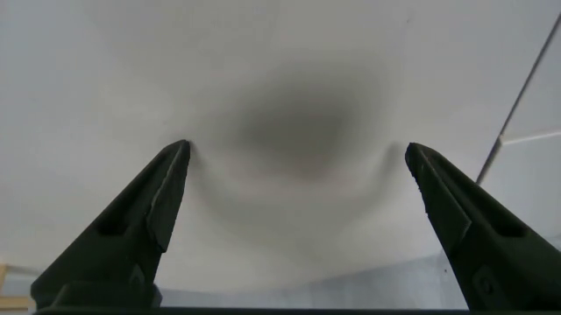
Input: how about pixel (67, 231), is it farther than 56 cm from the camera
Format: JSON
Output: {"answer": false}
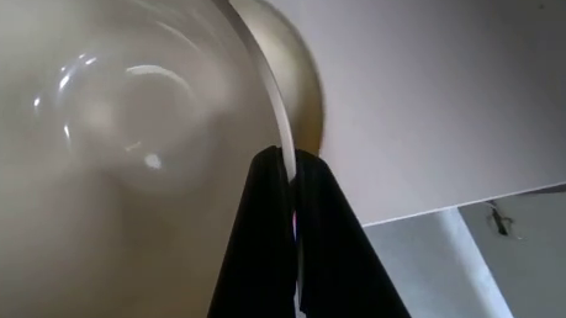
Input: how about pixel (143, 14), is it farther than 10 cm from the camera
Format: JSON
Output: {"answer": true}
